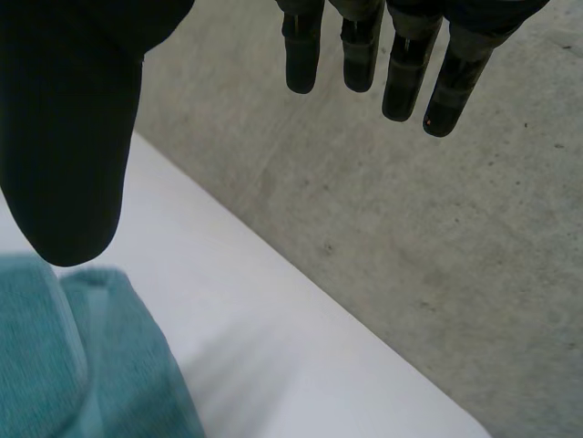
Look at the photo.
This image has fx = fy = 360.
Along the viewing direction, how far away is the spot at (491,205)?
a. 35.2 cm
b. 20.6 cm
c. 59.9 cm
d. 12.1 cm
c.
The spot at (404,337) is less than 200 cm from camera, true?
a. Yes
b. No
a.
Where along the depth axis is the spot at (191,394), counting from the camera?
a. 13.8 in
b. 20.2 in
a.
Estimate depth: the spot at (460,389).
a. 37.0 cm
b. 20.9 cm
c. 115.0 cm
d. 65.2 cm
d.
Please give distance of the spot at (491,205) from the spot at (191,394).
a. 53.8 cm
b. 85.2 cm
a.
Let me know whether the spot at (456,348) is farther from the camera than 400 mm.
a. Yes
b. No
a.
